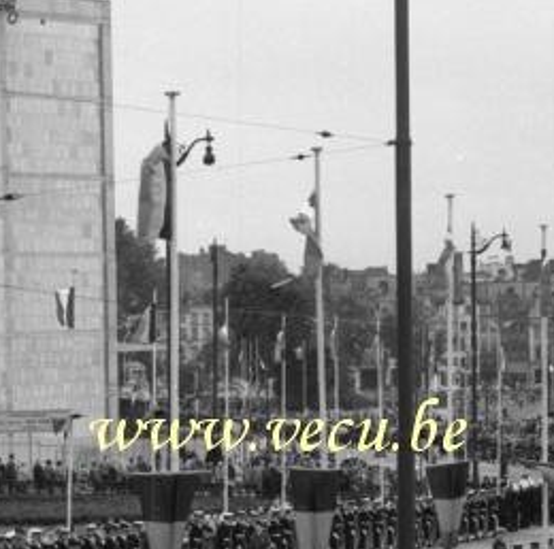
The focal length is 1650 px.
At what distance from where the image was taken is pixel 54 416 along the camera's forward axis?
63.0m

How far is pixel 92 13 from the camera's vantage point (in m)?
69.8

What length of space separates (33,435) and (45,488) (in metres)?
13.3

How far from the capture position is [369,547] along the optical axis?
134 feet

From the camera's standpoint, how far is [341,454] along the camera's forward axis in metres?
79.1

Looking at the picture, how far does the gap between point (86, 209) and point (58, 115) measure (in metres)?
4.14

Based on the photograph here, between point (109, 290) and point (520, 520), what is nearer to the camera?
point (520, 520)

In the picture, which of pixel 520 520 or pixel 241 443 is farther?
pixel 241 443

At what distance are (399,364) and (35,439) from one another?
51.1 metres

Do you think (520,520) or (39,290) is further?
(39,290)

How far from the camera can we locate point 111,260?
71269mm

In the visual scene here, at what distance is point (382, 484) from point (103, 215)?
2340 cm

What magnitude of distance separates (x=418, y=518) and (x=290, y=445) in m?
22.5

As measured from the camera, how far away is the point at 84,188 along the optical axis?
6929cm

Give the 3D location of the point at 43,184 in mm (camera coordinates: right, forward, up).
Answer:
(-9663, 68223, 3744)

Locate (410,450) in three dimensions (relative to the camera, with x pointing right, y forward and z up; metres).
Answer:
(1.21, 14.96, -1.60)

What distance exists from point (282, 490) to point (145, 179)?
3054 centimetres

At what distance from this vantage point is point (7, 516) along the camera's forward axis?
44770 millimetres

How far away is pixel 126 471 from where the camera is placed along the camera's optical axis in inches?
2275

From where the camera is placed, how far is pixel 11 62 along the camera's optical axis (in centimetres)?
6755

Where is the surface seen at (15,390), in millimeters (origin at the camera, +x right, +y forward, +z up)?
(-10611, 66726, -4723)
